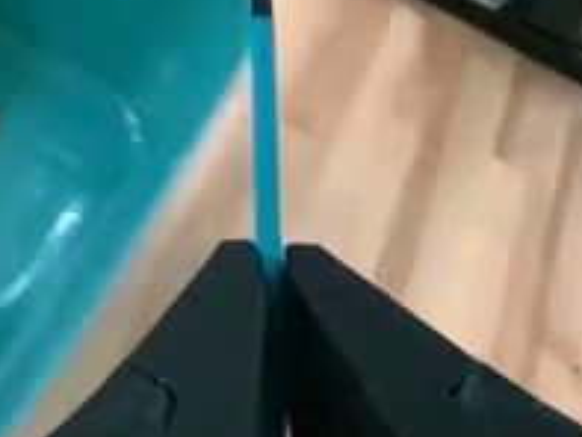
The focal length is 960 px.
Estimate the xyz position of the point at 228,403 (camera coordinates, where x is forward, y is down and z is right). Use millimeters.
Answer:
(70, 13, -5)

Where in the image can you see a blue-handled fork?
(258, 122)

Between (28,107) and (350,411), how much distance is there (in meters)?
0.43

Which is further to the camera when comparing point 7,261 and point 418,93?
point 418,93

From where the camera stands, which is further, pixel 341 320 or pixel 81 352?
pixel 81 352

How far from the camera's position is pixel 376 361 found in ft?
0.26

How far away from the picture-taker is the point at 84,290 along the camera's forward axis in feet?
1.30

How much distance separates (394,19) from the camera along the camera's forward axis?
621 millimetres

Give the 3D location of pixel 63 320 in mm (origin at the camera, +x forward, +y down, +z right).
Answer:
(396, 42, -95)

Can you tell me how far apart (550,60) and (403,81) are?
115mm

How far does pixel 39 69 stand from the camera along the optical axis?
0.49m

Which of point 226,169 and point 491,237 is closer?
point 226,169

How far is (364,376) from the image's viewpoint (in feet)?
0.25

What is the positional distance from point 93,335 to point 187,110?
113mm

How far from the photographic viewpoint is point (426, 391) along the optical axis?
73 mm

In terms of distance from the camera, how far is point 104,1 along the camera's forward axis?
1.507 feet

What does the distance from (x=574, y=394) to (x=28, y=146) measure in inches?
12.28

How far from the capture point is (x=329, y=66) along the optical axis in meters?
0.58
